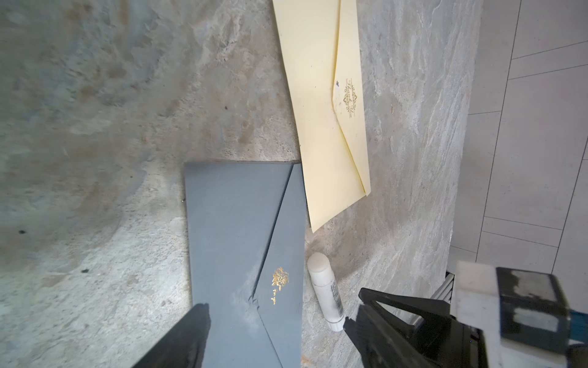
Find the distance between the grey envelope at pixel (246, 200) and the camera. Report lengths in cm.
Looks like 16.7 cm.

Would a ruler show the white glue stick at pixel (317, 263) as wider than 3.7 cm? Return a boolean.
False

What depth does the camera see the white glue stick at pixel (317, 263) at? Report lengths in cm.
The white glue stick at pixel (317, 263) sits about 22.2 cm away.

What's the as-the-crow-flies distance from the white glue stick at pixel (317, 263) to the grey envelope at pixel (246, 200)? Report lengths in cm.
approx 10.9 cm

